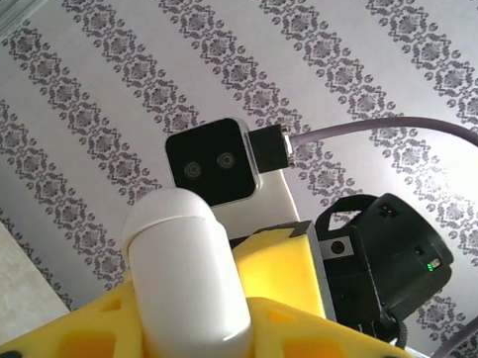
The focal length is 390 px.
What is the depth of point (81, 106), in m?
0.713
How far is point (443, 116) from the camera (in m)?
0.649
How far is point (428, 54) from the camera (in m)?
0.650
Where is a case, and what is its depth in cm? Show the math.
Position in the image: (186, 297)
Edges: (138, 309), (241, 282)
Size in the image = sqrt((241 - 138)^2 + (309 - 282)^2) = 106 px
True size: about 2.1 cm
Depth = focal length * true size / size in the image = 390 * 2.1 / 106 = 7.7 cm
